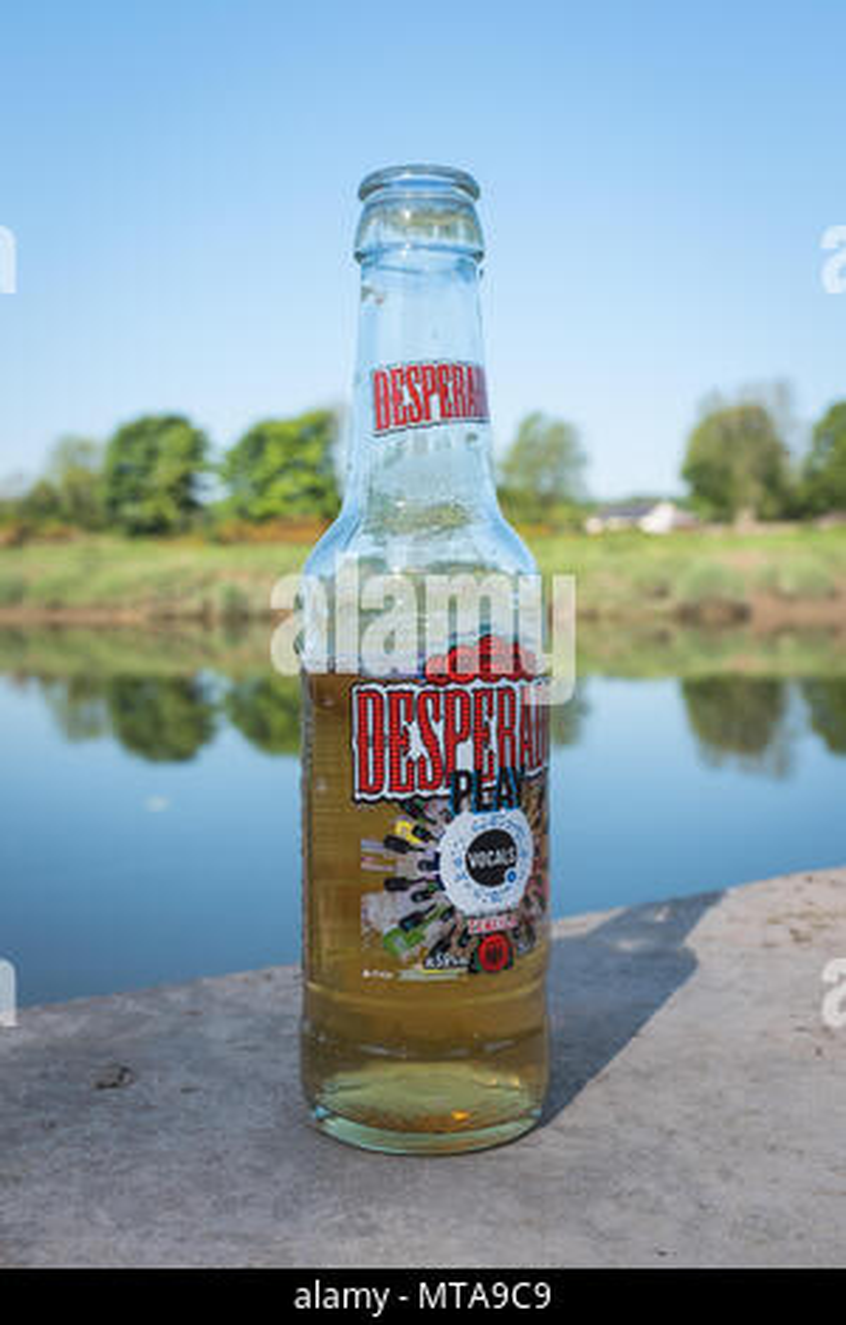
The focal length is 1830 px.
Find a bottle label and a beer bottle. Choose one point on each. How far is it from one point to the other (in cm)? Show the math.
Bottle label: pixel (452, 816), depth ≈ 43.2 cm
Beer bottle: pixel (421, 725), depth ≈ 43.3 cm
Difference across the image ≈ 2.2 cm
Depth difference = 43.3 - 43.2 = 0.1 cm
Distance = √(difference across the image² + depth difference²) = √(2.2² + 0.1²) = 2.2 cm
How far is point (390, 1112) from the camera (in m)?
0.435
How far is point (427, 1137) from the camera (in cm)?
43.1
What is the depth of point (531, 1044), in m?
0.450
